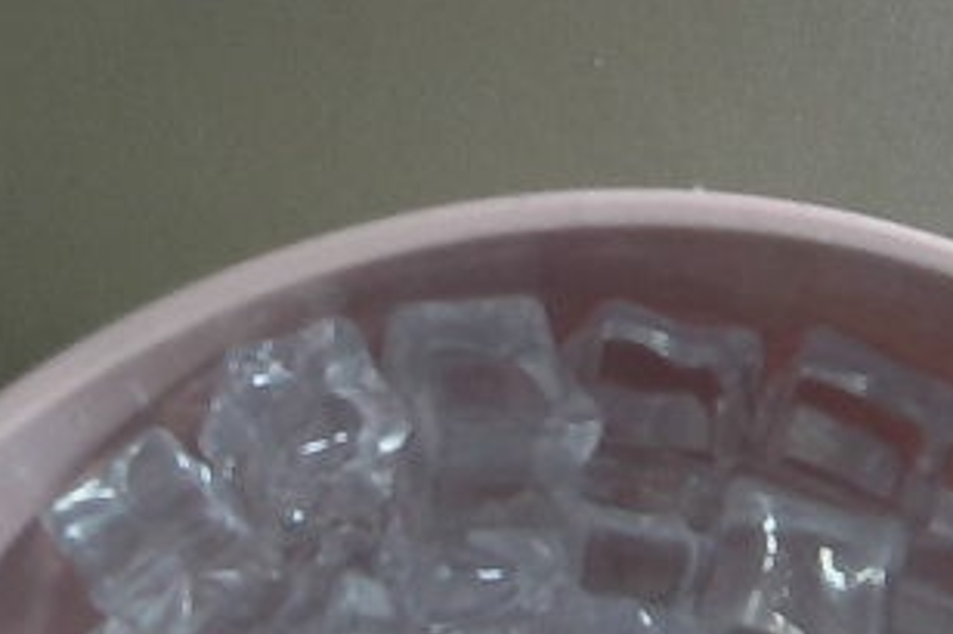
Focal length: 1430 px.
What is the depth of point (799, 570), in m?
0.18
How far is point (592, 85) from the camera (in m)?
0.23
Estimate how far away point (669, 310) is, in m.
0.18
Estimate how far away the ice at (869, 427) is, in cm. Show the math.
True span ~ 2.6 cm
Endpoints: (772, 387), (949, 461)
Apparent span = sqrt((949 - 772)**2 + (461 - 387)**2) = 192 px
Depth = focal length * true span / apparent span = 1430 * 2.6 / 192 = 19.4 cm
